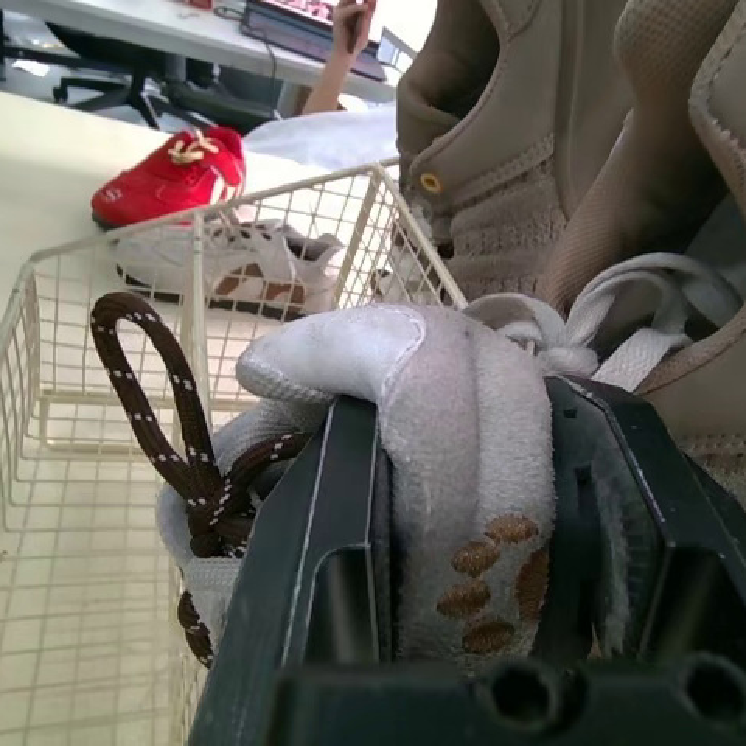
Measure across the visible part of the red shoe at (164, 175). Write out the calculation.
True size ~ 13.5 cm
Edge pixels: (95, 193), (243, 156)
Size in pixels = sqrt((243 - 95)**2 + (193 - 156)**2) = 153 px
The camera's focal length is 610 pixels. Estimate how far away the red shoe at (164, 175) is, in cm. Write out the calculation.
Depth = focal length * true size / size in pixels = 610 * 13.5 / 153 = 53.8 cm
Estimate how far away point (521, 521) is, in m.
0.067
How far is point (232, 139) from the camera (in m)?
0.550
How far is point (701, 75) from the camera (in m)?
0.078
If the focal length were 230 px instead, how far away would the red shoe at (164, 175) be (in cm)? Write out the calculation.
Depth = focal length * true size / size in pixels = 230 * 13.5 / 153 = 20.3 cm
